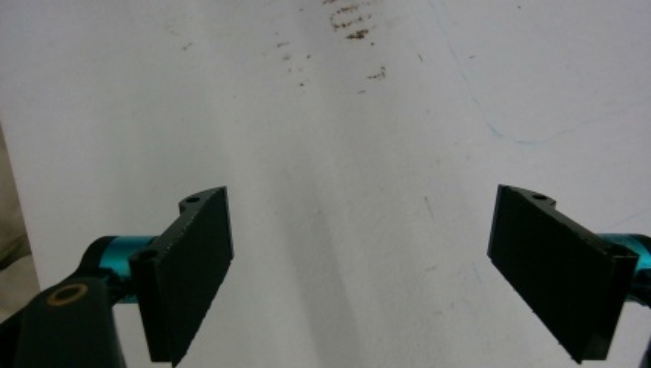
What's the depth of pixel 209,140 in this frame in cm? 21.6
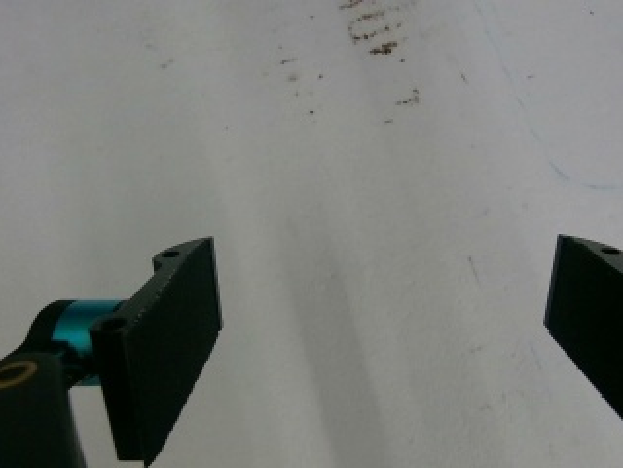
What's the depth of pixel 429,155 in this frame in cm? 22.3
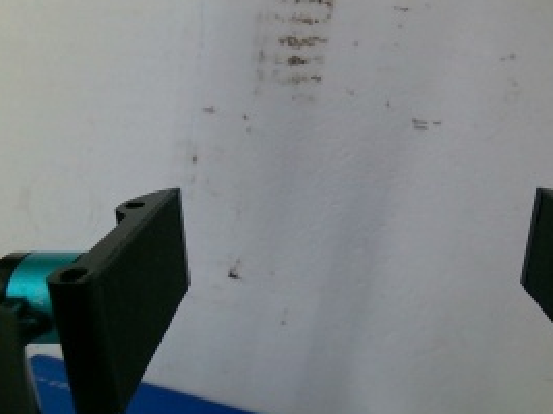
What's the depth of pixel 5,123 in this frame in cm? 31.5
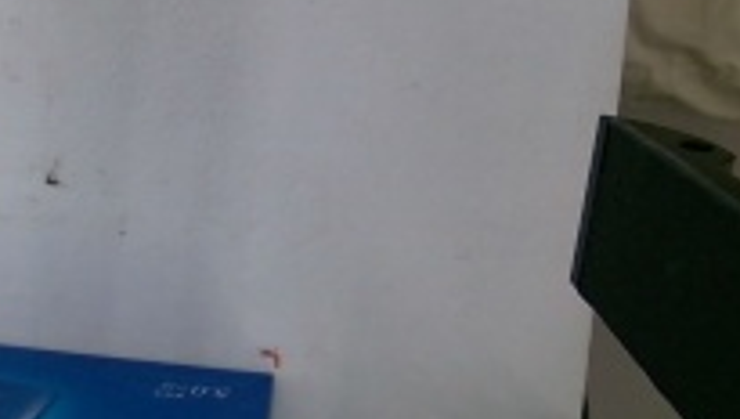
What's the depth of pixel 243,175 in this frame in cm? 36.6
